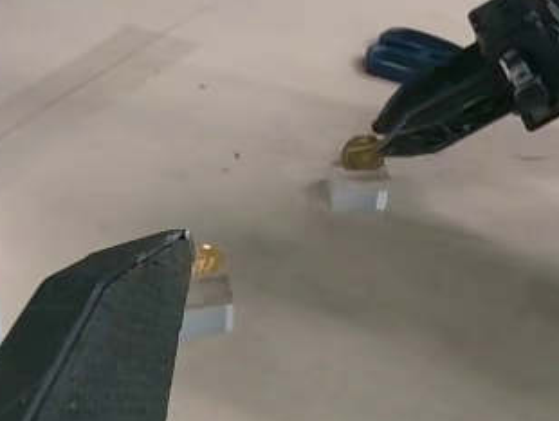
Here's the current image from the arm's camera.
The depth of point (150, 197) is 0.368 m.
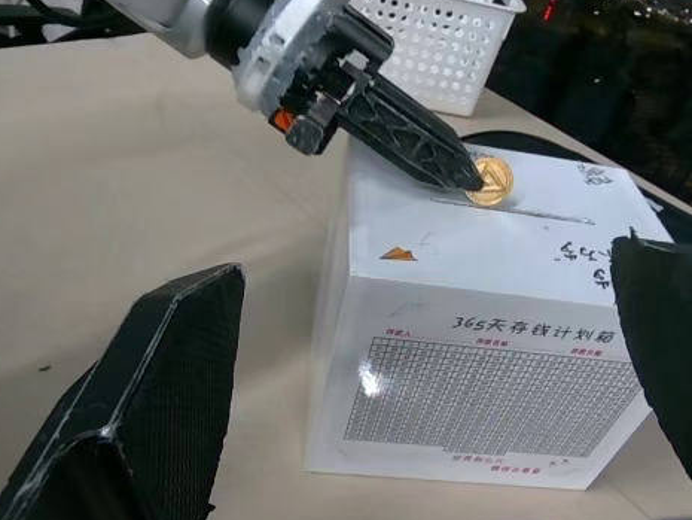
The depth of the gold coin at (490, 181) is 0.280 m.
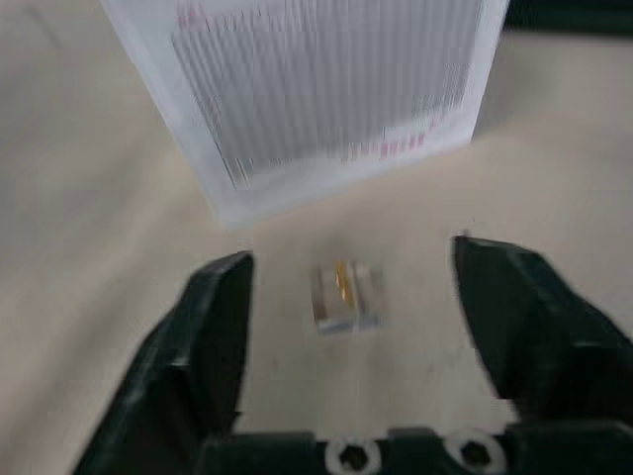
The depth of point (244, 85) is 0.163 m.
